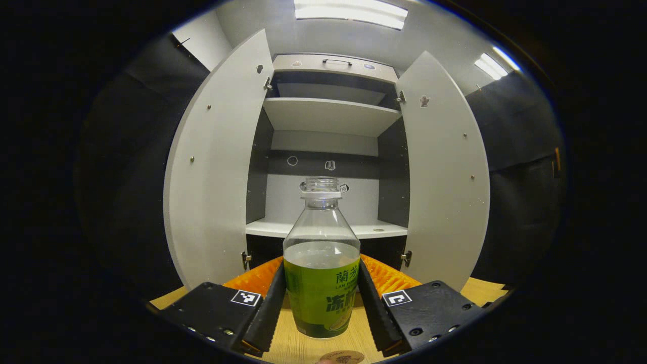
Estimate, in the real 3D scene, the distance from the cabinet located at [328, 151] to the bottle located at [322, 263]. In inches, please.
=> 24.0 in
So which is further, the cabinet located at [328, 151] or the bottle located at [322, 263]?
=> the cabinet
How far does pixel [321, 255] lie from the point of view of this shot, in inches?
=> 3.9 in
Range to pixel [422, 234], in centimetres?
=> 32.9 cm
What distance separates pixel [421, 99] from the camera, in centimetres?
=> 32.8 cm
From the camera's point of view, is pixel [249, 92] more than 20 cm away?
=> yes
